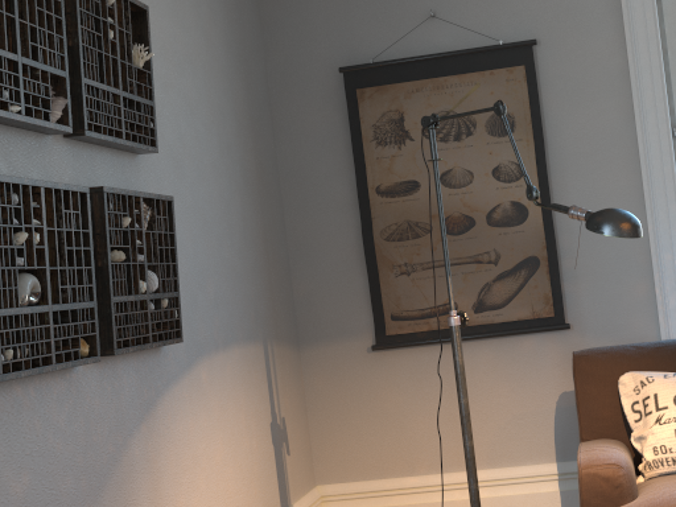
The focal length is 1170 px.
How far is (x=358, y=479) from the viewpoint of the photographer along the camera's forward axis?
4.71 metres

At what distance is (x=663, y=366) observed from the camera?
12.6ft

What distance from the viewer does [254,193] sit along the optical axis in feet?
14.5

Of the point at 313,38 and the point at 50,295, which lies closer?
the point at 50,295

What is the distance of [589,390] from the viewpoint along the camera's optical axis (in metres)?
3.90

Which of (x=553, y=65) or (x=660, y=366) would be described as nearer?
(x=660, y=366)

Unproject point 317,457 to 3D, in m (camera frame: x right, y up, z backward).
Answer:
(-0.08, -0.83, -4.75)

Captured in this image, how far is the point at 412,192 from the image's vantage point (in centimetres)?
463

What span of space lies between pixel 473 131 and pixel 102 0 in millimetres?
1876

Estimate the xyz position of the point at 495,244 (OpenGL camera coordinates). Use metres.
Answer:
(0.62, 0.03, -4.55)

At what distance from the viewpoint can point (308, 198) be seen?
187 inches

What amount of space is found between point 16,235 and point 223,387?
1.44 meters

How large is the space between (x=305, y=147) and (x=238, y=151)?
1.75 ft

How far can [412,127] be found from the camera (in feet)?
15.2

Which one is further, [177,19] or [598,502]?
[177,19]

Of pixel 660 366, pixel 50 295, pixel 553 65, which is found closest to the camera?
pixel 50 295

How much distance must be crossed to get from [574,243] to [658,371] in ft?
2.67

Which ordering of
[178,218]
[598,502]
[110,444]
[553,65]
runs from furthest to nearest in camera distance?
[553,65]
[178,218]
[598,502]
[110,444]

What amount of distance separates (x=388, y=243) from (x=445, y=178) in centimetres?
34

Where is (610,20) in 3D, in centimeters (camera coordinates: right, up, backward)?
(106, 91, -449)

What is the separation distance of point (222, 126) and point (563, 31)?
4.60 feet

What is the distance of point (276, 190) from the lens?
4.72 m

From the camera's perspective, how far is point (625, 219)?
3007 millimetres
